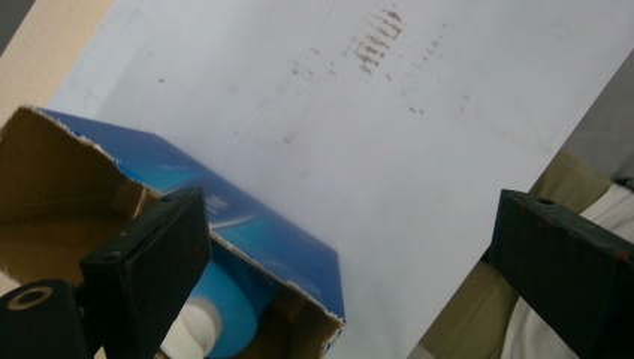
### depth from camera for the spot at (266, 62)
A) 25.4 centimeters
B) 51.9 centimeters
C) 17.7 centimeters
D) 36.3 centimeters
D) 36.3 centimeters

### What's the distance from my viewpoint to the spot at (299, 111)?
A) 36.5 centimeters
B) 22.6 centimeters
A) 36.5 centimeters

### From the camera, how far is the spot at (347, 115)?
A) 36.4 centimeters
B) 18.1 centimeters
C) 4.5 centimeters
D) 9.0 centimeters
A) 36.4 centimeters

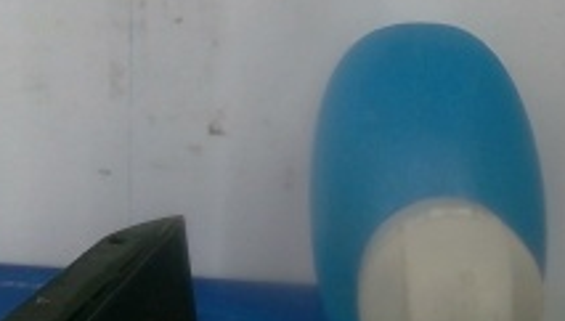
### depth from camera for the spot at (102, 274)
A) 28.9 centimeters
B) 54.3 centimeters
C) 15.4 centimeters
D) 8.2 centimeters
D) 8.2 centimeters

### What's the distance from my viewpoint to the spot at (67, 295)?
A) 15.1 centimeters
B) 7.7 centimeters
B) 7.7 centimeters

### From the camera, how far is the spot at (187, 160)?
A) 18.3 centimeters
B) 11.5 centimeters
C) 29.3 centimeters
C) 29.3 centimeters

